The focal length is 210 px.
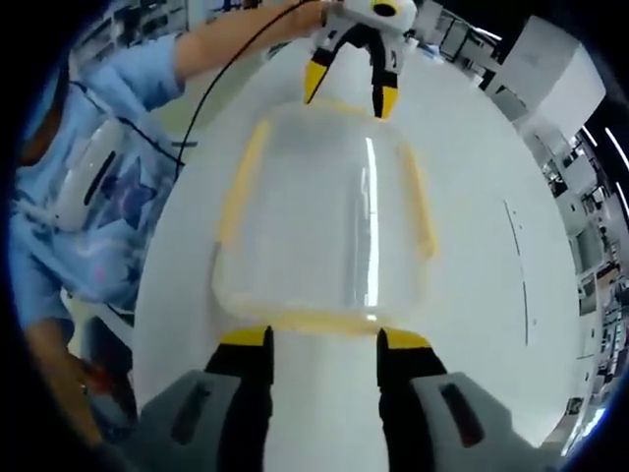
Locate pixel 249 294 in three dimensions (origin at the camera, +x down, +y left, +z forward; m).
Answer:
(0.051, 0.071, 0.177)

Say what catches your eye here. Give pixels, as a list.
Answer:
- transparent lid [324,206]

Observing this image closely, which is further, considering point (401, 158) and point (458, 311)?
point (401, 158)

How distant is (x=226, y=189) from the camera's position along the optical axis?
215mm

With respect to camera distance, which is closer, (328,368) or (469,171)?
(328,368)

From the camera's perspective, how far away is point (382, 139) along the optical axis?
0.965 feet

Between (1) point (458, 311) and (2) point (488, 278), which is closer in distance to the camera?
(1) point (458, 311)

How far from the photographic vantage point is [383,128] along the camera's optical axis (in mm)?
308

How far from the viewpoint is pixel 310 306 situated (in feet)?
0.60

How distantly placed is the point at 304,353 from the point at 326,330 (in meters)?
0.03

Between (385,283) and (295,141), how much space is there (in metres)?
0.22

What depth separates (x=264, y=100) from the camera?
0.30 m

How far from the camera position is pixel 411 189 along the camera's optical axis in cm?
26.0

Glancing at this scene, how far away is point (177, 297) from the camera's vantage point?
0.16 meters

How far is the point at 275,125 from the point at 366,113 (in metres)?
0.17

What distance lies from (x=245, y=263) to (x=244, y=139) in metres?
0.18

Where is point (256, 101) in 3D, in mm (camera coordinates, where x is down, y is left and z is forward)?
(-242, 124, 292)

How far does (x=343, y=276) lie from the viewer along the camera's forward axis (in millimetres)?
199
